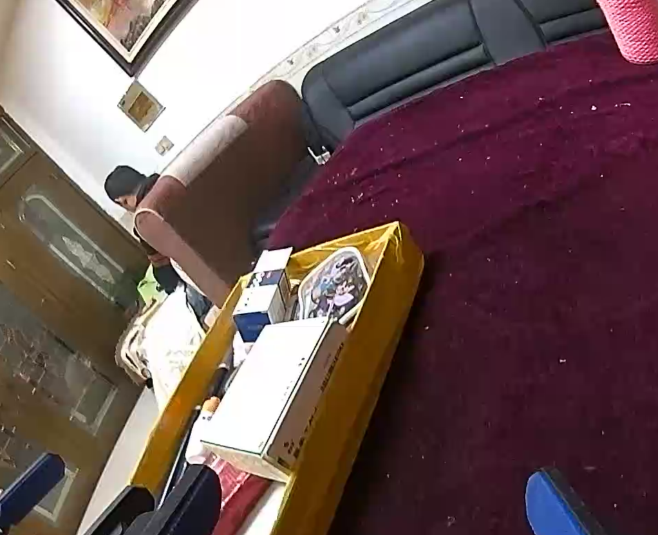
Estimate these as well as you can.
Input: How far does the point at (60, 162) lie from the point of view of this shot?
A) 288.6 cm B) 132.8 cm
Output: A) 288.6 cm
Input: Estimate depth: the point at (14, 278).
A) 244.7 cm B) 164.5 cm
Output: A) 244.7 cm
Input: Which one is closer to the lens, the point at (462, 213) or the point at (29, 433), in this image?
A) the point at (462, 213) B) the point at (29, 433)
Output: A) the point at (462, 213)
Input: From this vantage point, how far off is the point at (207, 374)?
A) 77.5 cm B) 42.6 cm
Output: B) 42.6 cm
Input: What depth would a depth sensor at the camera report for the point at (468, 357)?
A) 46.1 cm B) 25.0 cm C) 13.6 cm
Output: B) 25.0 cm
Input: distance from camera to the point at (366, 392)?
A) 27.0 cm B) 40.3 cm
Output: A) 27.0 cm
